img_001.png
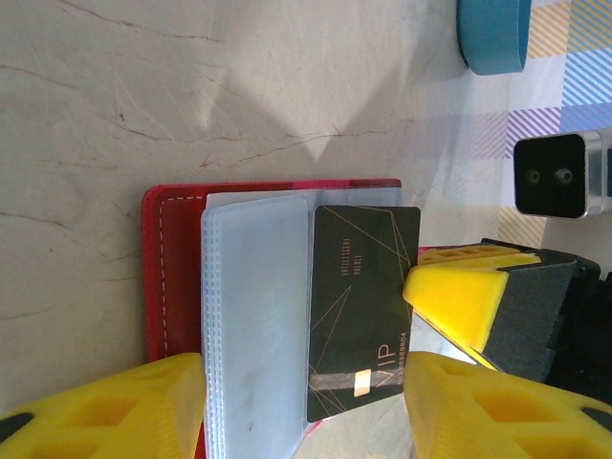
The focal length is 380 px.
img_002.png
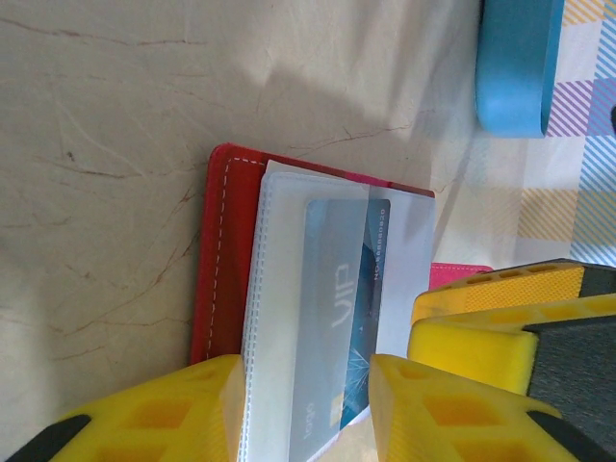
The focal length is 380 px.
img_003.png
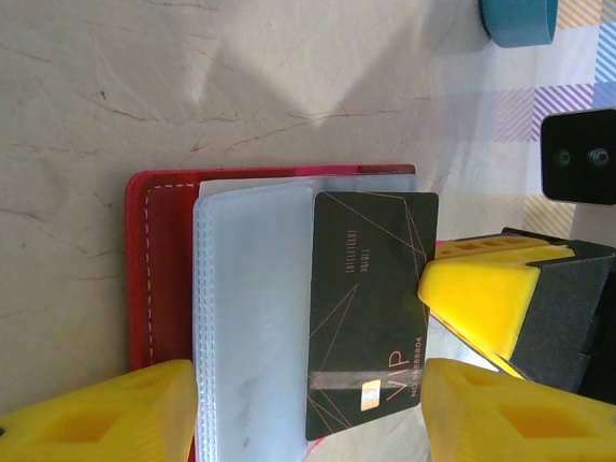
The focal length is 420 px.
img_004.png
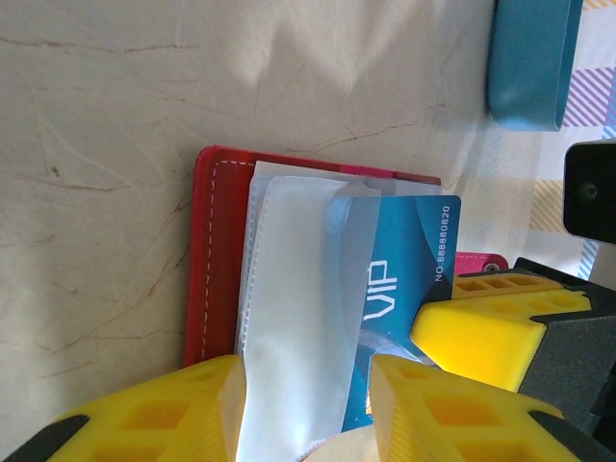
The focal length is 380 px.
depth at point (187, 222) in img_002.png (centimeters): 8.5
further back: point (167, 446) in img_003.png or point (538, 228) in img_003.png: point (538, 228) in img_003.png
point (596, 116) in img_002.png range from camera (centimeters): 60.0
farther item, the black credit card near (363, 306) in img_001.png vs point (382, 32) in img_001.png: point (382, 32) in img_001.png
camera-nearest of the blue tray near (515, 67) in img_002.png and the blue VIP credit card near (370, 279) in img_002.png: blue VIP credit card
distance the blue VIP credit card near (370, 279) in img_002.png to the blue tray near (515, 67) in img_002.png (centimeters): 20.3
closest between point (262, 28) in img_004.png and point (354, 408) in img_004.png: point (262, 28) in img_004.png
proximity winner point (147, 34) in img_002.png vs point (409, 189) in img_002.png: point (147, 34) in img_002.png
